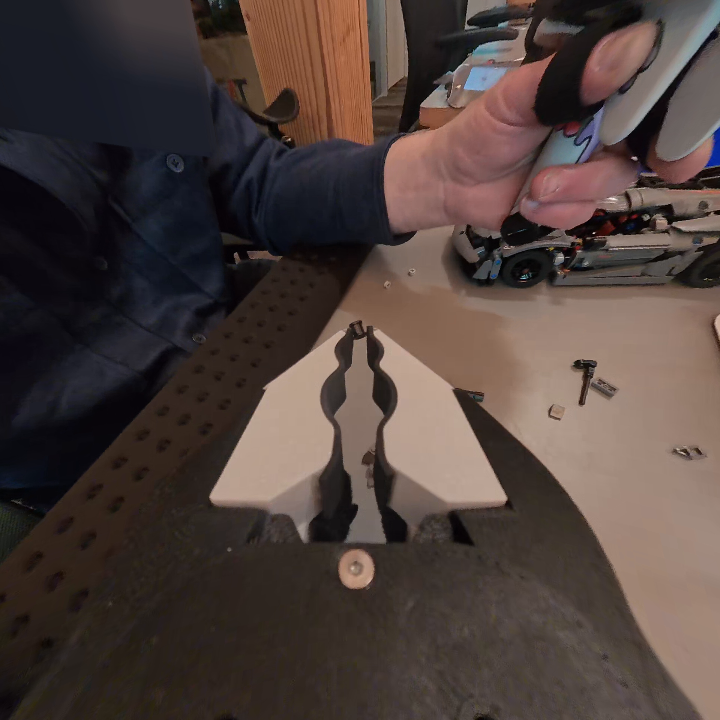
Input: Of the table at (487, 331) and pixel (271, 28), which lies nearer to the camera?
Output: The table at (487, 331).
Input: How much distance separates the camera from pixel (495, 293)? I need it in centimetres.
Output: About 31 cm.
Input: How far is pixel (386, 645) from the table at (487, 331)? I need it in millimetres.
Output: About 276 mm.
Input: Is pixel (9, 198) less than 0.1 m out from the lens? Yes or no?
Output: No.
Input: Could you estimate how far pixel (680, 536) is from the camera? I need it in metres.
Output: About 0.17 m.
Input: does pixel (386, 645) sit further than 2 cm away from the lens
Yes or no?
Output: Yes.
